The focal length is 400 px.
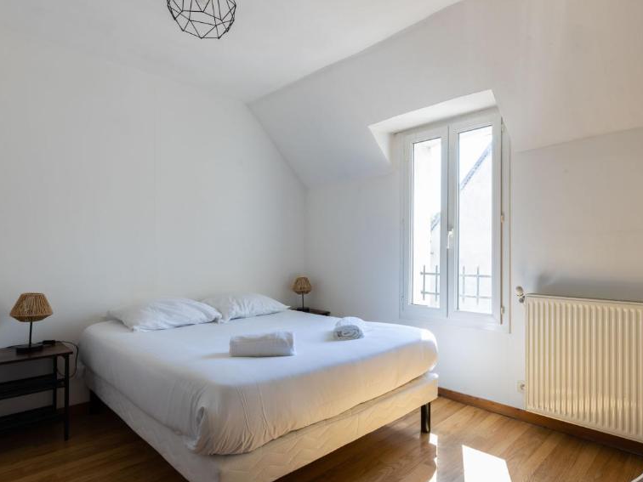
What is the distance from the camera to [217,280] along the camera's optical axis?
3829 mm

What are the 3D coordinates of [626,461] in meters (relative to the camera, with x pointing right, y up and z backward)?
(1.72, -1.24, -2.08)

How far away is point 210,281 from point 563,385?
2.92m

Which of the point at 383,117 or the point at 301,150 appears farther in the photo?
the point at 301,150

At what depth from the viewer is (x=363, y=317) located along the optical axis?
390 cm

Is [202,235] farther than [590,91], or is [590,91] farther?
[202,235]

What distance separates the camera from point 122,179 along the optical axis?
3.34 m

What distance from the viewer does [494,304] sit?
9.37 ft

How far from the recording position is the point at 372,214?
12.6ft

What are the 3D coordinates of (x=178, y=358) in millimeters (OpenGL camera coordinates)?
(-704, -587, -2099)

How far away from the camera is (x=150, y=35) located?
2861 millimetres

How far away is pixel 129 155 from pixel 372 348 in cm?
247

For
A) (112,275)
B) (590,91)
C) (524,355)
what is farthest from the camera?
(112,275)

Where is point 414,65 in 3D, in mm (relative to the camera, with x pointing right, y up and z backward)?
(647, 1209, -2751)

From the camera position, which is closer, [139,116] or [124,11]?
[124,11]

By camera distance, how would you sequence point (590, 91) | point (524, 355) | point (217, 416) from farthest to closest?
point (524, 355), point (590, 91), point (217, 416)

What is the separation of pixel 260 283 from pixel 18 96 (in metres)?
2.31

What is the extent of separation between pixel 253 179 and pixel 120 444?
2.47 m

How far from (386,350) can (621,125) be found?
191cm

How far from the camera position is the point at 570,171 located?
2.48 m

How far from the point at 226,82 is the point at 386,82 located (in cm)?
143

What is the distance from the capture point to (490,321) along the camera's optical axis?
2889 millimetres

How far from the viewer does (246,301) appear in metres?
3.51
